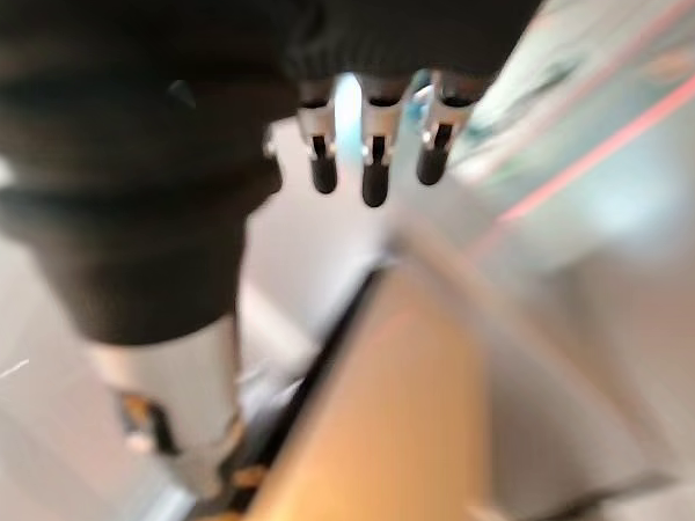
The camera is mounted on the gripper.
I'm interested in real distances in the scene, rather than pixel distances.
Distance, point (210, 380) to point (151, 202)?
approximately 7.3 cm
Does point (189, 255) or point (163, 302) sit farther from the camera?
point (163, 302)
Roughly how far is point (163, 302) from point (126, 177) in the actual scene?
approximately 3.8 cm
I'd like the distance from the camera to point (126, 177).
approximately 5.7 cm
